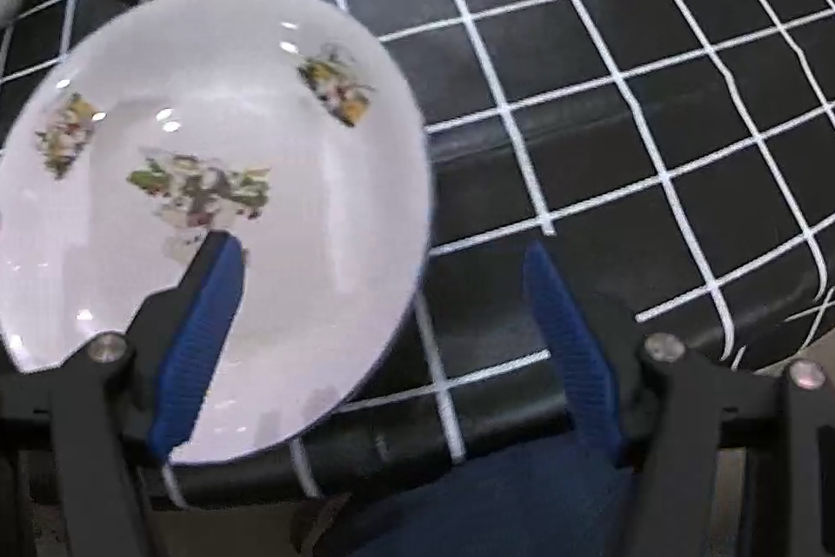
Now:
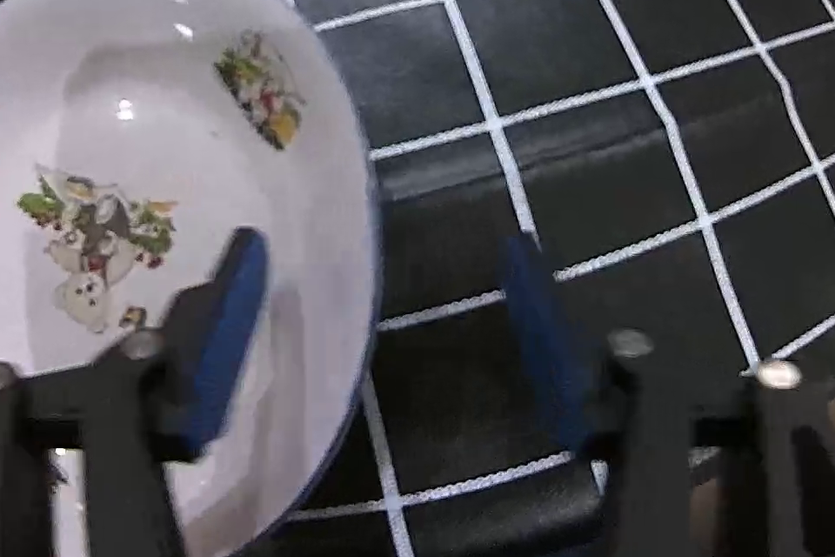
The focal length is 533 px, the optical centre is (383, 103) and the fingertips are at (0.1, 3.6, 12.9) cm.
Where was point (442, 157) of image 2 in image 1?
[465, 133]
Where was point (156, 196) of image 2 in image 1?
[253, 165]
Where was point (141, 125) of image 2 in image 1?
[235, 114]
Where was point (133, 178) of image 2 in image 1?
[232, 154]
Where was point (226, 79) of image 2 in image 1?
[306, 78]
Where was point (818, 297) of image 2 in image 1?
[763, 236]
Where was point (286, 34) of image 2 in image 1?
[358, 44]
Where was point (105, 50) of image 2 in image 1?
[204, 57]
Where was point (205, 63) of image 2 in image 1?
[289, 67]
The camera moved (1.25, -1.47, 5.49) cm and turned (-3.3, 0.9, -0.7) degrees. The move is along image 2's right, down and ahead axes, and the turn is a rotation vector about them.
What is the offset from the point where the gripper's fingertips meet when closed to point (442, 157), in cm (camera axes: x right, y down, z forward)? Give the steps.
Match in image 1: (465, 133)
Lens distortion: small
Without the rotation = (465, 133) rotated by (3.3, -0.9, 0.7) degrees = (456, 103)
Shift in y = 103 - 157 = -54 px
Pixels from centre = 103 - 103 = 0 px
Depth = (focal length × move down - pixels from centre × move ahead) / shift = (533 × (-1.47) - 0 × 5.49) / (-54) = (-783.51 - 0) / (-54) = -783.51 / (-54) = 14.5 cm
Right of the camera = (x - centre x) × depth / focal length = (442 - 383) × 14.5 / 533 = 1.6 cm
Down from the camera = (y - centre y) × depth / focal length = (157 - 103) × 14.5 / 533 = 1.5 cm
From the fingertips = (right, down, depth) - fingertips = (1.6, 1.5, 14.5) - (0.1, 3.6, 12.9) = (1.5, -2.1, 1.6) cm
Between the fingers? no
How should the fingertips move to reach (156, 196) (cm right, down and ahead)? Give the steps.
Match in image 1: (253, 165)
Lens distortion: too large to triangulate
Estimated depth ≈ 14.0 cm
Right of the camera ≈ -6.4 cm
Down from the camera ≈ 2.6 cm
From the fingertips = (right, down, depth) - fingertips = (-6.4, 2.6, 14.0) - (0.1, 3.6, 12.9) = (-6.5, -1.0, 1.1) cm
Between the fingers? no
